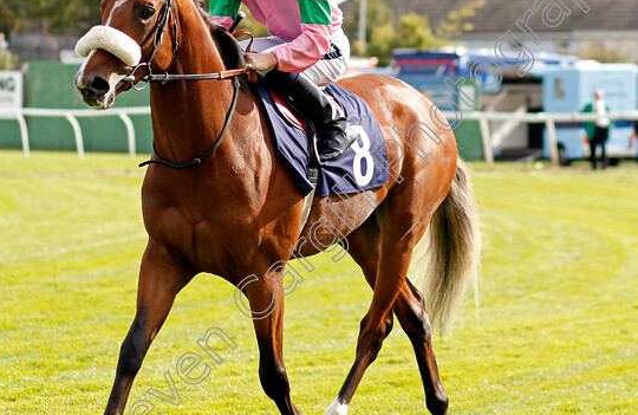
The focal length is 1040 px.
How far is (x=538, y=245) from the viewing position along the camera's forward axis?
10644 mm

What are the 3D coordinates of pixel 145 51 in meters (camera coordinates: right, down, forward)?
(-0.60, -0.54, 3.57)

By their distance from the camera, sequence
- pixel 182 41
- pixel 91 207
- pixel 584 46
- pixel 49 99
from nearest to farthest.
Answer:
pixel 182 41
pixel 91 207
pixel 49 99
pixel 584 46

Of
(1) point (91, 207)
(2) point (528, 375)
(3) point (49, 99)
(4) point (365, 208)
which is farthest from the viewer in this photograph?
(3) point (49, 99)

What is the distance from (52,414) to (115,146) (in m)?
16.8

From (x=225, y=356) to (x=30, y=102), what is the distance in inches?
704

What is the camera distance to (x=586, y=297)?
8.22 meters

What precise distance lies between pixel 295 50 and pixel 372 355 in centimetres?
148

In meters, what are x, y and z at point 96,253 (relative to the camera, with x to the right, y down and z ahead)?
(-1.99, 0.41, 9.24)

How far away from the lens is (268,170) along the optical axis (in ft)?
13.3

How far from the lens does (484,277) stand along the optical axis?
8.92 m

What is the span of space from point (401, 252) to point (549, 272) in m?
4.70

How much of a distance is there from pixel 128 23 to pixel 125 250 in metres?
6.16

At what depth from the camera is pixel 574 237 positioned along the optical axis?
37.0 ft

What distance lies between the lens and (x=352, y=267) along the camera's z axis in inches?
366

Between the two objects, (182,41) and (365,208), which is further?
(365,208)

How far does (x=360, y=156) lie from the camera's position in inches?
179

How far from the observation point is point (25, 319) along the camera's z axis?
6.80 metres

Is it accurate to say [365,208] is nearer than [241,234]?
No

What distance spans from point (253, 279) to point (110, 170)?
13159mm

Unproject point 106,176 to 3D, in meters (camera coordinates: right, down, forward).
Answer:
(-3.26, -0.47, 15.85)

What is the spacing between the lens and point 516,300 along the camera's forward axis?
8.01 meters

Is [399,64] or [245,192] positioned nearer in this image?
[245,192]
